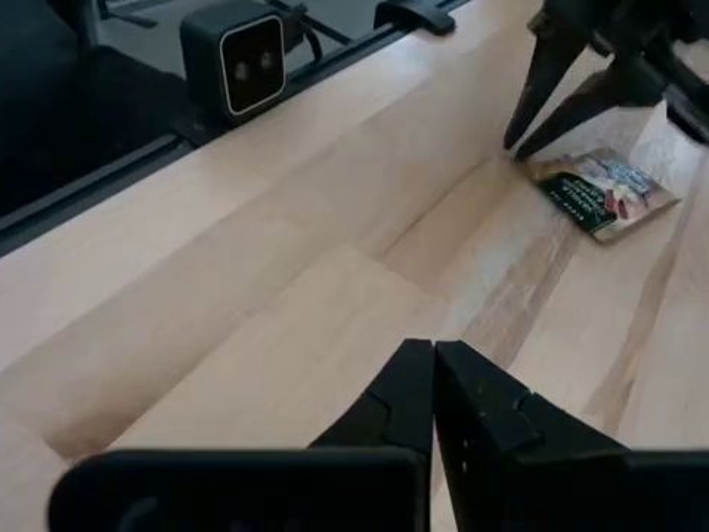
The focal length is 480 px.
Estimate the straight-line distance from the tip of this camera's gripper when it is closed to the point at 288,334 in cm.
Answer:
9.4

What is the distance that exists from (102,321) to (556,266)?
0.658 ft

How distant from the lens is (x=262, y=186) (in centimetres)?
24.0

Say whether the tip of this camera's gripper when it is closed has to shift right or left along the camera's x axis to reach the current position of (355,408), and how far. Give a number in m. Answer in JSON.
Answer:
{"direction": "left", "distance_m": 0.017}

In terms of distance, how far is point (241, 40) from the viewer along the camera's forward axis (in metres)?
0.236

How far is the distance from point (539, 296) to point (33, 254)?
0.216 m

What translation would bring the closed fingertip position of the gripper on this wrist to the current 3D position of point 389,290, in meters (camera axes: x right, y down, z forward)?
(-0.002, -0.008, 0.102)

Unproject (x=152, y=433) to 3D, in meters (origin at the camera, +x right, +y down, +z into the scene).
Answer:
(-0.066, 0.055, 0.161)

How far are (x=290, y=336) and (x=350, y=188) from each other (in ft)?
0.301

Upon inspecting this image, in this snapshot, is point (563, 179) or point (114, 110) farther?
point (114, 110)

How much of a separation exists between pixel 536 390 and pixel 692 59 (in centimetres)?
40.2

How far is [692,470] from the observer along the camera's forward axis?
3.4 centimetres

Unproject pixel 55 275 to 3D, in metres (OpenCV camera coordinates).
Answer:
(-0.116, 0.004, 0.194)

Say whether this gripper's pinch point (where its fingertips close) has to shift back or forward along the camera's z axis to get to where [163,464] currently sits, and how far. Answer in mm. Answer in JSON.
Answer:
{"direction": "back", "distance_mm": 72}

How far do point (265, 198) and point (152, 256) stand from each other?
58mm

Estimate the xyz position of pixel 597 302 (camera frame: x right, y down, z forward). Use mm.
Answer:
(116, 17, 222)

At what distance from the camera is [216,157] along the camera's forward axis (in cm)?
24.9

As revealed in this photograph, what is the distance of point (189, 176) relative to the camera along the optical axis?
9.37 inches

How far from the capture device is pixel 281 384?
0.177 meters

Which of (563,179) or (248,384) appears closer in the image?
(248,384)

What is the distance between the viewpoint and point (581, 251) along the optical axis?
242 millimetres

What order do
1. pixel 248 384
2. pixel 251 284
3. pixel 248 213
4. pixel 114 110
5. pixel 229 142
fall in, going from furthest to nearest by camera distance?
pixel 114 110
pixel 229 142
pixel 248 213
pixel 251 284
pixel 248 384

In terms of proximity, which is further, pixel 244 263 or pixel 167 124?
pixel 167 124

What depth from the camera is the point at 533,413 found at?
0.067 meters

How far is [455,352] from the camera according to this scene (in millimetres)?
94

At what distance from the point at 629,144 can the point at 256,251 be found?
26.1 centimetres

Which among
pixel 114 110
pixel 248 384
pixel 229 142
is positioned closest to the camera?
pixel 248 384
